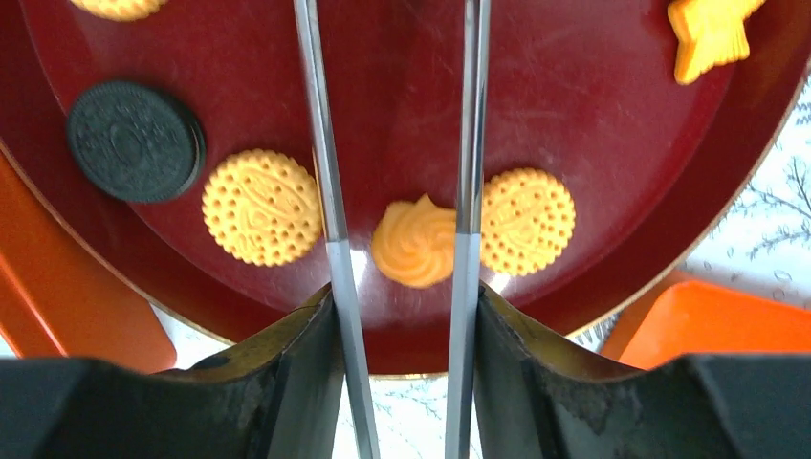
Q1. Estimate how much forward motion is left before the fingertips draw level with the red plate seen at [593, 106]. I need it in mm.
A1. 73 millimetres

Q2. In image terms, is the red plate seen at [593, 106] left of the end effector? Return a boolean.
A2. false

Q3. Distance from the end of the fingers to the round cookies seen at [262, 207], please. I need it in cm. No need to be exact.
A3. 7 centimetres

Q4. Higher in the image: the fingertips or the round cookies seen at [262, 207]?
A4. the round cookies seen at [262, 207]

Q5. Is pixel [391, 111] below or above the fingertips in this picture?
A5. above

